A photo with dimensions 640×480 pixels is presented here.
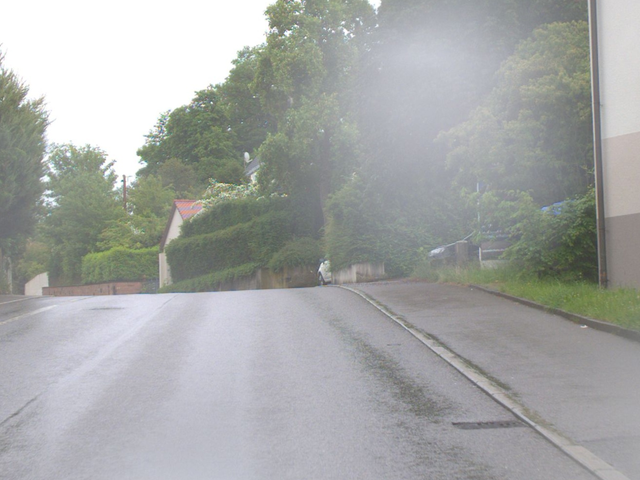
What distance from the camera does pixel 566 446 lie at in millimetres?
11207

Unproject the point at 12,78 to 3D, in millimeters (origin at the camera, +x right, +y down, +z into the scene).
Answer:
(-7600, -3966, 41454)

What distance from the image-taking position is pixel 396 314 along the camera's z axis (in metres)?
26.4

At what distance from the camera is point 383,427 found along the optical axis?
1233 cm

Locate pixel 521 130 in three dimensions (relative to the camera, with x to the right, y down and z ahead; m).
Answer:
(4.07, -2.19, 33.96)

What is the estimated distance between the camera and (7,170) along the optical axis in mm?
39964

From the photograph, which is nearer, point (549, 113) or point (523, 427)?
point (523, 427)

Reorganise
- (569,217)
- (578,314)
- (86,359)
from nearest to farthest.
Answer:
(86,359)
(578,314)
(569,217)

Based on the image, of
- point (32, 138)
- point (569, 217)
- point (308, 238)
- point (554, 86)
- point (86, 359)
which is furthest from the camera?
point (308, 238)

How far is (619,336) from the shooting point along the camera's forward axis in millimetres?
19320

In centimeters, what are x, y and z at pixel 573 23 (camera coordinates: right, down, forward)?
(625, -532, 4162)

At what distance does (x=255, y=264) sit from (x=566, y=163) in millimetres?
43633

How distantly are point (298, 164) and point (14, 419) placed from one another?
61863 millimetres

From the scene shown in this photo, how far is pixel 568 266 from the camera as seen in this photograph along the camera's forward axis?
98.6 ft

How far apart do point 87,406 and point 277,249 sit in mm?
61417

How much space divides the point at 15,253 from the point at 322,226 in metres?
28.6

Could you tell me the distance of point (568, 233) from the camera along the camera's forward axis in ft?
98.8

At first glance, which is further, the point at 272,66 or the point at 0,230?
the point at 272,66

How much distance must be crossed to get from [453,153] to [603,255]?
10.1 m

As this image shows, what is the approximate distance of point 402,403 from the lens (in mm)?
13963

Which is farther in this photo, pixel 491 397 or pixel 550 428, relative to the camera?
pixel 491 397

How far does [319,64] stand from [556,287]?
45.7 meters

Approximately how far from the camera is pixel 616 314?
2062 cm
